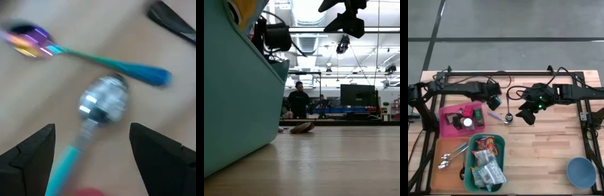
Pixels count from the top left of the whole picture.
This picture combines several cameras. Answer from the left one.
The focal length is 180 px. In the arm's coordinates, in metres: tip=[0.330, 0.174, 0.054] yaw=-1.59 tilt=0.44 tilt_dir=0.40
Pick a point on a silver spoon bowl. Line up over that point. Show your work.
Silver spoon bowl: at (105, 101)
Where the gripper would land: (99, 122)
Offset right in the picture ≈ 0.007 m
Offset up in the picture ≈ 0.021 m
Picture right, in the arm's axes = (cos(yaw), sin(yaw)) = (cos(-1.59), sin(-1.59)) = (-0.019, -1.000)
Picture up, in the arm's axes = (-sin(yaw), cos(yaw)) = (1.000, -0.019)
Move = offset right × picture right + offset up × picture up = 0.007 × (-0.019, -1.000) + 0.021 × (1.000, -0.019) = (0.021, -0.007) m
Target = tip + move = (0.330, 0.174) + (0.021, -0.007) = (0.351, 0.167) m
Distance to move = √(0.021² + (-0.007)²) = 0.022 m
Lined up before the move (within 0.02 m)? 0.022 ≥ 0.02, so no
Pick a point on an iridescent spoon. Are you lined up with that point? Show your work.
Iridescent spoon: at (29, 42)
Where the gripper would land: (99, 122)
Offset right in the picture ≈ -0.071 m
Offset up in the picture ≈ 0.084 m
Picture right, in the arm's axes = (cos(yaw), sin(yaw)) = (cos(-1.59), sin(-1.59)) = (-0.019, -1.000)
Picture up, in the arm's axes = (-sin(yaw), cos(yaw)) = (1.000, -0.019)
Move = offset right × picture right + offset up × picture up = -0.071 × (-0.019, -1.000) + 0.084 × (1.000, -0.019) = (0.085, 0.069) m
Target = tip + move = (0.330, 0.174) + (0.085, 0.069) = (0.415, 0.243) m
Distance to move = √(0.085² + 0.069²) = 0.109 m
Lined up (within 0.02 m)? 0.109 ≥ 0.02, so no
